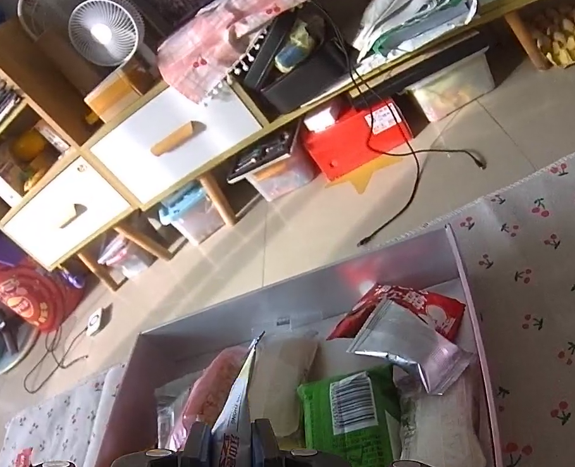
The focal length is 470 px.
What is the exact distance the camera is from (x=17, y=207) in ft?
3.664

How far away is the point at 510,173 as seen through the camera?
0.796 m

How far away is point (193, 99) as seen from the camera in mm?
967

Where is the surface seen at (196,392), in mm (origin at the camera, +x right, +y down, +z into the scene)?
(-52, 91, 258)

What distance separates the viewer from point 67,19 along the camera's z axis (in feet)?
3.276

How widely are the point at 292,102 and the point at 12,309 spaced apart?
3.793 ft

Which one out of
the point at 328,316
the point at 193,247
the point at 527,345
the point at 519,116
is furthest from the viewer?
the point at 193,247

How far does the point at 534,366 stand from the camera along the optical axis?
220mm

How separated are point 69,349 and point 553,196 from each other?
134.0cm

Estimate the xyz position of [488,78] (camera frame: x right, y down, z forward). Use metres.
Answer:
(0.464, -0.371, 0.983)

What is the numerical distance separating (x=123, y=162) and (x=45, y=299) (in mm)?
645

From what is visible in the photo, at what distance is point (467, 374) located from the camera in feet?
0.703

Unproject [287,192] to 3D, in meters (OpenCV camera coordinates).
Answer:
(0.001, -0.102, 1.163)

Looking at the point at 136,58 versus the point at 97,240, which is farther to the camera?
the point at 97,240

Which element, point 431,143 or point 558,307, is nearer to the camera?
point 558,307

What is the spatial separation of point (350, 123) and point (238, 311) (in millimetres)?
763

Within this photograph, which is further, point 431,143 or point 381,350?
point 431,143

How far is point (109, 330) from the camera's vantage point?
1.212 meters

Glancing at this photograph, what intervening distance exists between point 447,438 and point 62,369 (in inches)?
51.43

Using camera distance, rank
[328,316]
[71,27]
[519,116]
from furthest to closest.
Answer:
[71,27] > [519,116] > [328,316]

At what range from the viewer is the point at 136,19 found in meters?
0.966

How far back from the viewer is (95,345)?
1206mm

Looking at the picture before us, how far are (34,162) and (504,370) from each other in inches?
50.71
